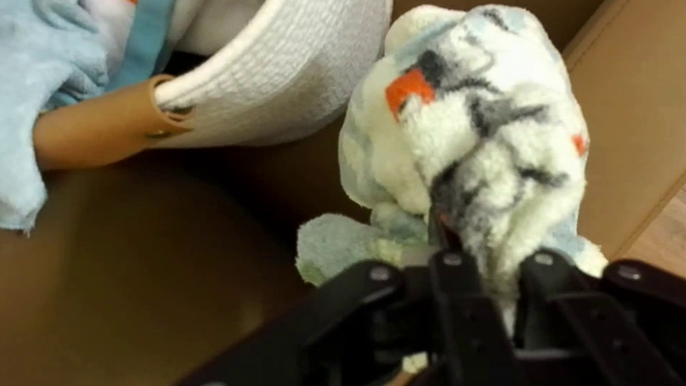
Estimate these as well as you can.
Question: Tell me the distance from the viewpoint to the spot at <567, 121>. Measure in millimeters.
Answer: 139 mm

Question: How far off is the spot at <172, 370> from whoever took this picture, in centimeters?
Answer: 34.6 cm

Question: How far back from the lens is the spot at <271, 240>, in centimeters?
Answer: 54.4 cm

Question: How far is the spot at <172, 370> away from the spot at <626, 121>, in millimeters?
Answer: 326 mm

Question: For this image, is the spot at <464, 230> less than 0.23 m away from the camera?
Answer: yes

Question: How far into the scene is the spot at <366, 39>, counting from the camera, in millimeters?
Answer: 373 mm

